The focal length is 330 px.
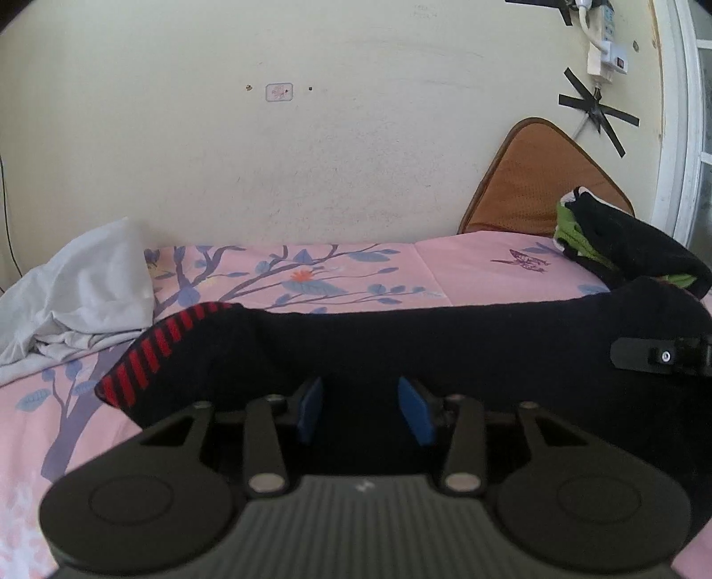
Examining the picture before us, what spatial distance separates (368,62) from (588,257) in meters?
0.368

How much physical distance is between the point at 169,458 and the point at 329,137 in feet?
1.337

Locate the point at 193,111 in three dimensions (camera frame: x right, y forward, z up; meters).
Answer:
(-0.220, 0.334, 0.250)

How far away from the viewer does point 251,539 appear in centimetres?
4.3

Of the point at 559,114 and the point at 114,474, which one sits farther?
the point at 559,114

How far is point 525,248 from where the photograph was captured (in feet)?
1.350

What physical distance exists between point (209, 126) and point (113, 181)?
0.169m

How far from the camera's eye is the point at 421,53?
0.339m

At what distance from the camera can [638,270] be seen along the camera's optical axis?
0.887ft

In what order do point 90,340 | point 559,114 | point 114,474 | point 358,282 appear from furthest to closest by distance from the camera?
1. point 559,114
2. point 358,282
3. point 90,340
4. point 114,474

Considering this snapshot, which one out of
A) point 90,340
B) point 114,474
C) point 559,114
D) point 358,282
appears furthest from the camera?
point 559,114

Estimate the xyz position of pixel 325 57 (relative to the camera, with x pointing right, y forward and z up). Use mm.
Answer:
(-49, 330, 310)

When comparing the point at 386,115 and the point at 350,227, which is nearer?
the point at 386,115

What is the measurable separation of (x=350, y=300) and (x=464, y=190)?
0.857 ft

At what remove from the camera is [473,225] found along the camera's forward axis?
18.20 inches

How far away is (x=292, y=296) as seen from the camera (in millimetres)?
317

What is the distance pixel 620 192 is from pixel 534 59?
0.294 meters

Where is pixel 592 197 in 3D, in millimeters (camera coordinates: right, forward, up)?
(303, 346, 142)

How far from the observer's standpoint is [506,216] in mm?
450

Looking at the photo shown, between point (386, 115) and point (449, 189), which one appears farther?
point (449, 189)

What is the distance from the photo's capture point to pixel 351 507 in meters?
0.053

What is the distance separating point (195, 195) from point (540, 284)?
44.1cm

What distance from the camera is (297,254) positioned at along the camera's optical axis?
1.375 feet
